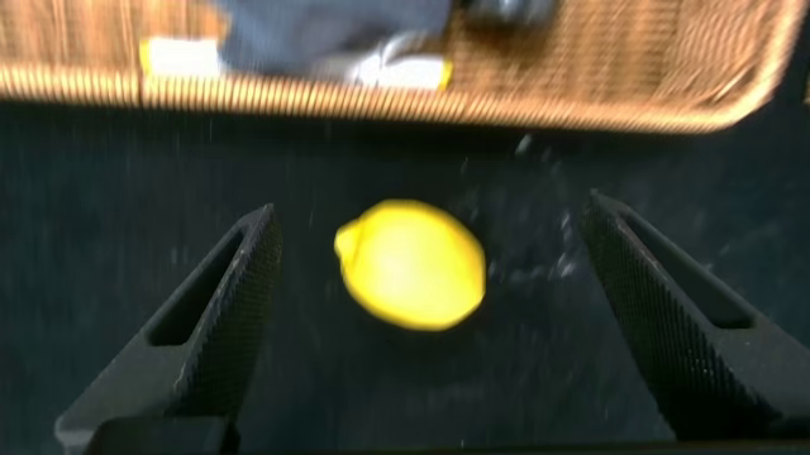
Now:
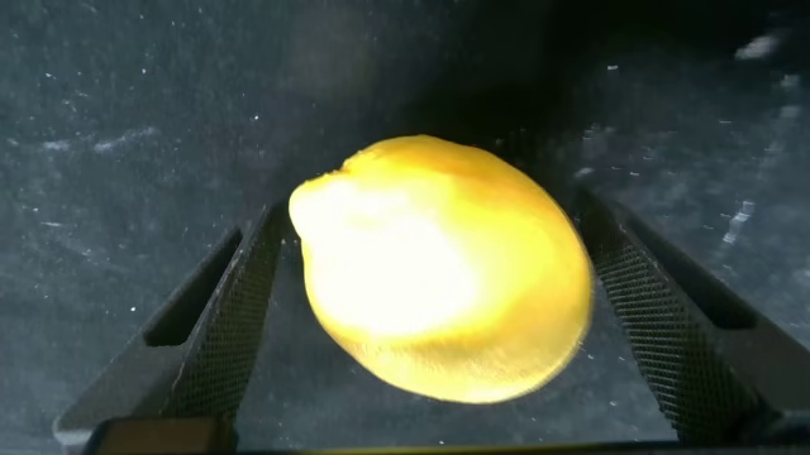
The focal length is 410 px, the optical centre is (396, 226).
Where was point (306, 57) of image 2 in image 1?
[329, 189]
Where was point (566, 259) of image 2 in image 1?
[450, 237]
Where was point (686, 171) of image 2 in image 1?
[523, 204]
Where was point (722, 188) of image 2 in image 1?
[547, 209]
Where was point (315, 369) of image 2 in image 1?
[358, 387]
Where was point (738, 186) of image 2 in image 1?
[554, 206]
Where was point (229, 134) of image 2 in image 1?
[297, 232]
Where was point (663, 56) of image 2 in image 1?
[483, 156]
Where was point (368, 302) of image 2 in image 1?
[373, 271]
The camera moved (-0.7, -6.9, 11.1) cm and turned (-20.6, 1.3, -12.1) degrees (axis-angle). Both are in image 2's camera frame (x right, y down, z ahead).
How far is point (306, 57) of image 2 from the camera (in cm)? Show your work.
Same point in image 1: (329, 189)
Lens distortion: small
Without the rotation = (329, 189) rotated by (20.6, -1.3, 12.1) degrees = (338, 12)
Shift in y = 12 - 57 = -45 px
Pixels from centre = 12 - 226 = -214 px
Depth = (focal length · move down - pixels from centre · move ahead) / shift = (410 · (-6.9) - (-214) · 11.1) / (-45) = (-2829 - (-2375.4)) / (-45) = -453.6 / (-45) = 10.1 cm
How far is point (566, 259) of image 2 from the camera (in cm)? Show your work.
Same point in image 1: (450, 237)
Lens distortion: small
Without the rotation = (450, 237) rotated by (20.6, -1.3, 12.1) degrees = (456, 97)
Shift in y = 97 - 259 = -162 px
Pixels from centre = 97 - 226 = -129 px
Depth = (focal length · move down - pixels from centre · move ahead) / shift = (410 · (-6.9) - (-129) · 11.1) / (-162) = (-2829 - (-1431.9)) / (-162) = -1397.1 / (-162) = 8.6 cm
